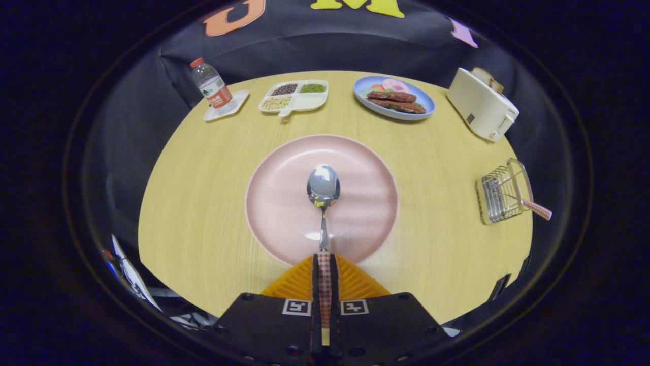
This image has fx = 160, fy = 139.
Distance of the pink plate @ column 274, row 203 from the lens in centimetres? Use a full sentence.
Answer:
The estimated depth of the pink plate @ column 274, row 203 from the camera is 22.4 cm.
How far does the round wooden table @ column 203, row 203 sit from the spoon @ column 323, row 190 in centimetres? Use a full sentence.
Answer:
The distance separating the spoon @ column 323, row 190 and the round wooden table @ column 203, row 203 is roughly 24.1 cm.
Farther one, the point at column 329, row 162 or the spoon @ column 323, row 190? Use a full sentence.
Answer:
As for the point at column 329, row 162 and the spoon @ column 323, row 190, the farther away is the point at column 329, row 162.
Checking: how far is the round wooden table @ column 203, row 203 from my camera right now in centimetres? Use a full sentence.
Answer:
The estimated depth of the round wooden table @ column 203, row 203 from the camera is 24.0 cm.
